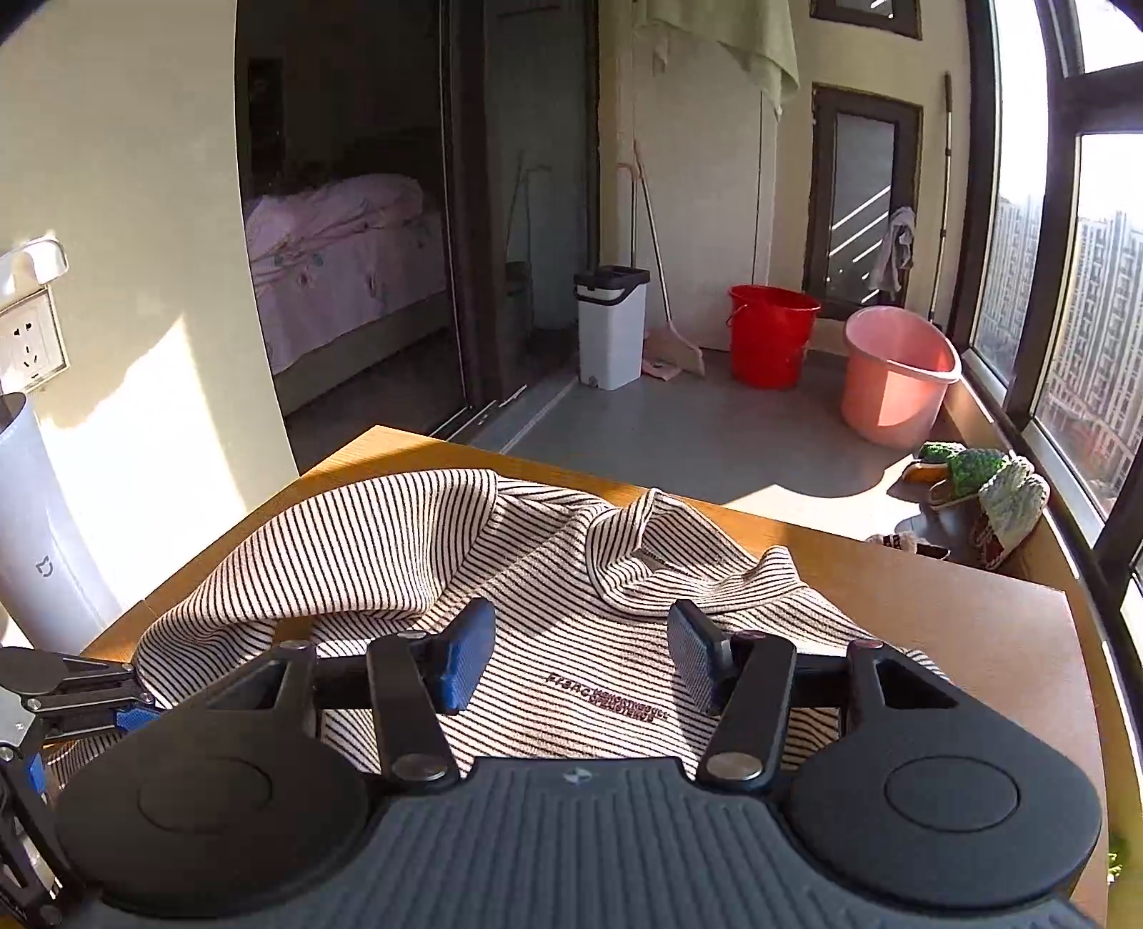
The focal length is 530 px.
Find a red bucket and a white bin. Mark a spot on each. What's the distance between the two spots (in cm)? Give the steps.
Red bucket: pixel (772, 336), depth ≈ 173.8 cm
White bin: pixel (611, 326), depth ≈ 169.3 cm
Difference in the image plane ≈ 57.1 cm
Depth difference = 173.8 − 169.3 = 4.5 cm
Straight-line distance = √(difference in the image plane² + depth difference²) = √(57.1² + 4.5²) = 57.3 cm
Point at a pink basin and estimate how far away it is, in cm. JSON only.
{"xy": [897, 372], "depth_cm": 136.2}
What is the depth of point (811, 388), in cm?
184.7
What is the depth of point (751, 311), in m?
1.729
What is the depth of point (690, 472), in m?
1.408
